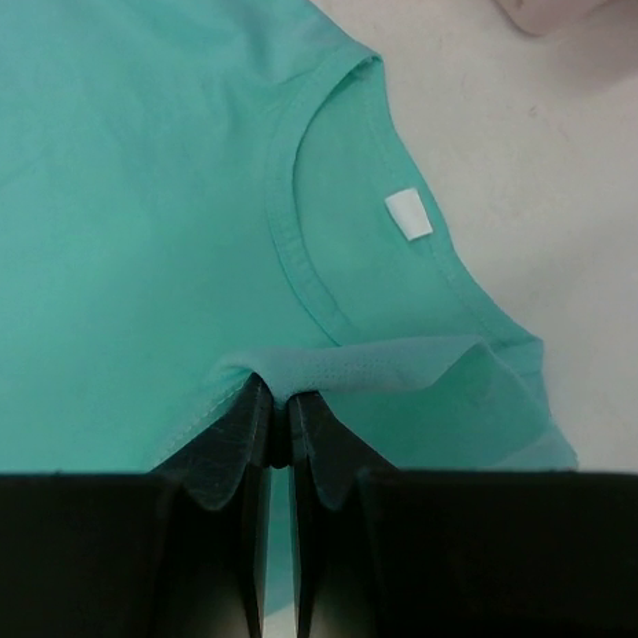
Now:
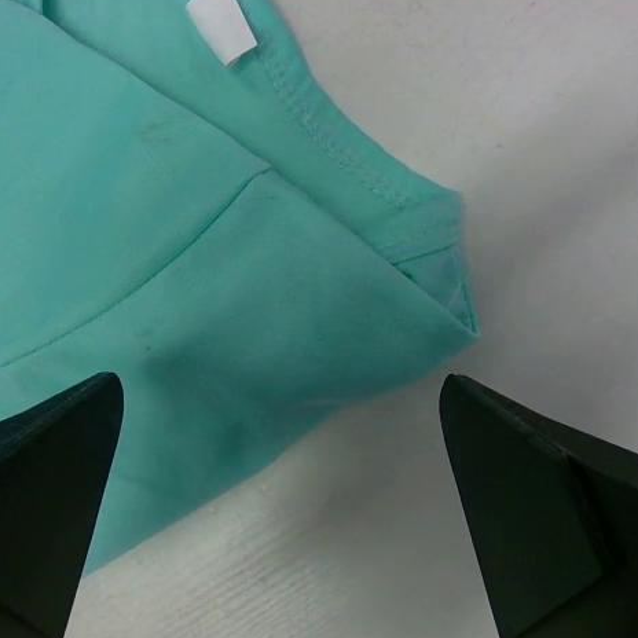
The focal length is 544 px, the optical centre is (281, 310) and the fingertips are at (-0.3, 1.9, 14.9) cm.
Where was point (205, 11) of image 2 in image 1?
[400, 205]
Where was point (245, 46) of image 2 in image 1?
[425, 230]
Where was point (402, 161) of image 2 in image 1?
[508, 314]
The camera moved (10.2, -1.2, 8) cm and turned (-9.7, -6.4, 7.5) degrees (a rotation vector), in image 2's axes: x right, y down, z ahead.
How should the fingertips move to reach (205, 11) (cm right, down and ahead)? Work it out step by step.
Match in image 1: (400, 205)
Lens distortion: small
Without the rotation = (400, 205) rotated by (9.7, 6.4, -7.5) degrees = (451, 80)
Shift in x = 451 - 205 = 246 px
Pixels from centre = 451 - 281 = 170 px
Depth = (focal length · move right - pixels from centre · move ahead) / shift = (544 · 10.2 - 170 · 8) / 246 = (5548.8 - 1360) / 246 = 4188.8 / 246 = 17.0 cm
Right of the camera ≈ -2.4 cm
Down from the camera ≈ -9.5 cm
From the fingertips = (right, down, depth) - fingertips = (-2.4, -9.5, 17.0) - (-0.3, 1.9, 14.9) = (-2.1, -11.4, 2.1) cm
Would closing now pinch that exact spot? no
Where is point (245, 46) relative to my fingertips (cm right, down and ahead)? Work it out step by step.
Match in image 1: (425, 230)
Lens distortion: small
Without the rotation = (425, 230) rotated by (9.7, 6.4, -7.5) degrees = (481, 104)
Shift in x = 481 - 245 = 236 px
Pixels from centre = 481 - 281 = 200 px
Depth = (focal length · move right - pixels from centre · move ahead) / shift = (544 · 10.2 - 200 · 8) / 236 = (5548.8 - 1600) / 236 = 3948.8 / 236 = 16.7 cm
Right of the camera = (x - centre x) · depth / focal length = (245 - 281) · 16.7 / 544 = -1.1 cm
Down from the camera = (y - centre y) · depth / focal length = (46 - 310) · 16.7 / 544 = -8.1 cm
From the fingertips = (right, down, depth) - fingertips = (-1.1, -8.1, 16.7) - (-0.3, 1.9, 14.9) = (-0.8, -10.0, 1.8) cm
Would closing now pinch that exact spot? no
